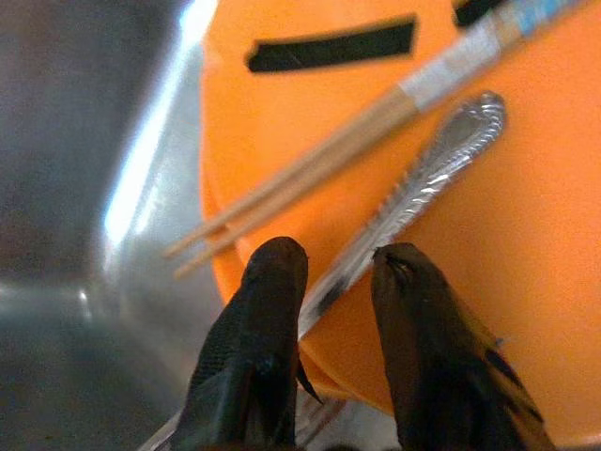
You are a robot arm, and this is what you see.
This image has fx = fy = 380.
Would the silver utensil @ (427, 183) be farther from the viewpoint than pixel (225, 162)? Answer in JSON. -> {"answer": false}
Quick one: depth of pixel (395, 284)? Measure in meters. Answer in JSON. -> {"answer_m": 0.082}
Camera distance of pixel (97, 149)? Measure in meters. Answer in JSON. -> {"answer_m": 0.274}
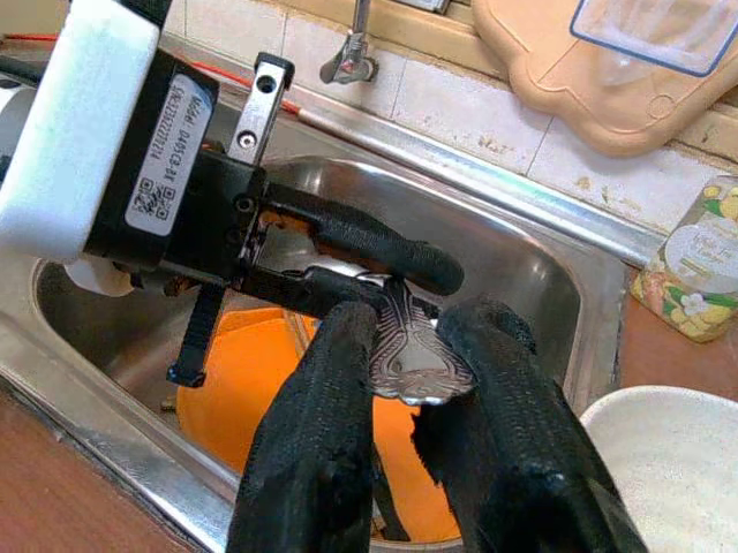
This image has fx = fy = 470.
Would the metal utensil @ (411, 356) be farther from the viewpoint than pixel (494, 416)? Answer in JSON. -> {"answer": true}
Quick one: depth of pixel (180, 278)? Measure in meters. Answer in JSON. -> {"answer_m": 0.173}
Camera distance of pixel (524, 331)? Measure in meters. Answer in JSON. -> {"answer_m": 0.090}
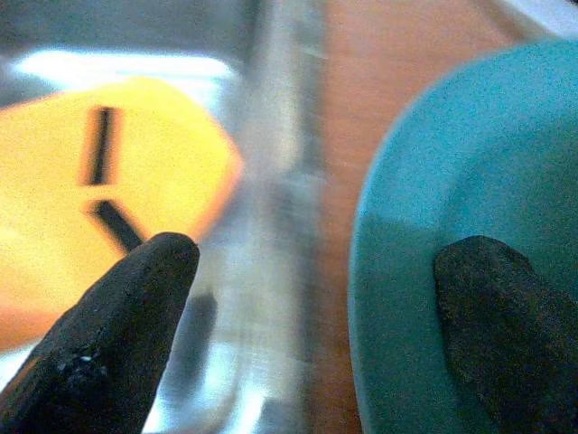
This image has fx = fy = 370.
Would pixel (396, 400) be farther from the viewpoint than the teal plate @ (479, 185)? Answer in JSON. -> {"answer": false}
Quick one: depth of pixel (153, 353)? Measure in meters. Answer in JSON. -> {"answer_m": 0.074}
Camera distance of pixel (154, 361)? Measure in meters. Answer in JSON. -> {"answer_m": 0.074}
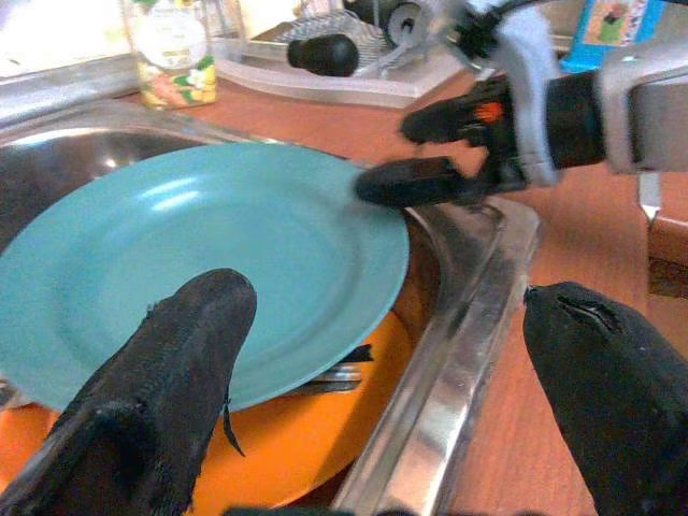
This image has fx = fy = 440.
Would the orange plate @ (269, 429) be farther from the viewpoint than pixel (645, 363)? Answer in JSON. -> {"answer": true}
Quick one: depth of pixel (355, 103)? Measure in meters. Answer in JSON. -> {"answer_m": 0.485}
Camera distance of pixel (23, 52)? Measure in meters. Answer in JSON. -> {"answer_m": 0.432}
